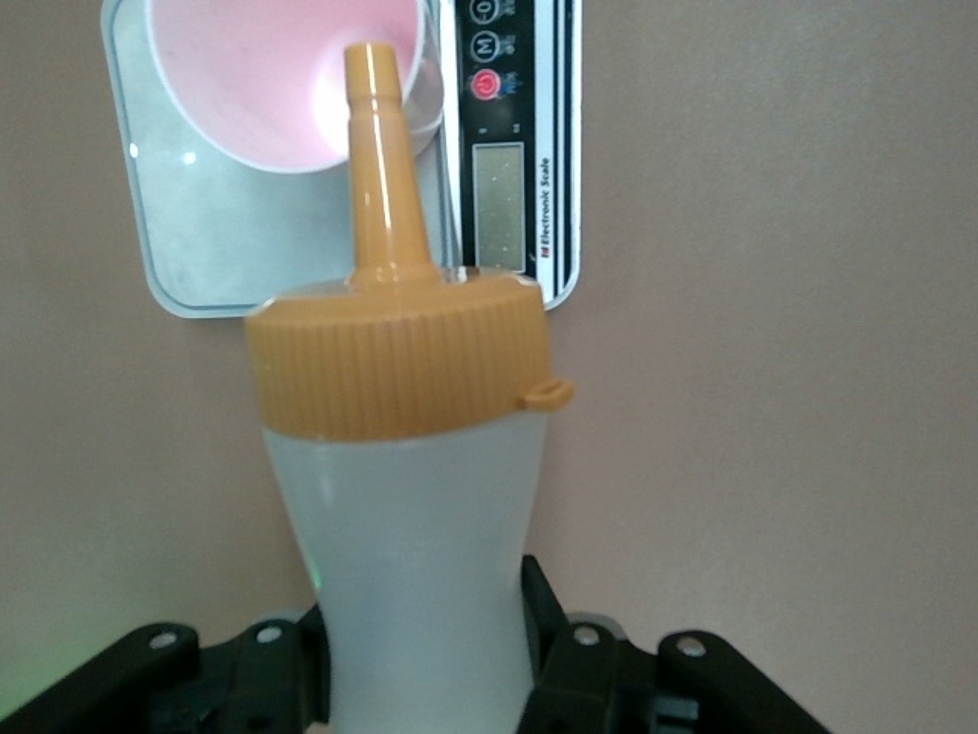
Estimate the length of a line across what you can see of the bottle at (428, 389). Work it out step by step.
Real size: about 5.5 cm
Endpoints: (265, 428), (548, 362)
Size in pixels = sqrt((548 - 265)^2 + (428 - 362)^2) = 291 px
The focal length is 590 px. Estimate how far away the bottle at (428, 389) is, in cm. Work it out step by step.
Distance from the camera = focal length * real size / size in pixels = 590 * 5.5 / 291 = 11.2 cm
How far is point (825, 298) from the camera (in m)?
0.264
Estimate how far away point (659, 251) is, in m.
0.271
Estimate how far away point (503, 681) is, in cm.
12.7
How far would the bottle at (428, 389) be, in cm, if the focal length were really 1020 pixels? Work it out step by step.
Distance from the camera = focal length * real size / size in pixels = 1020 * 5.5 / 291 = 19.3 cm
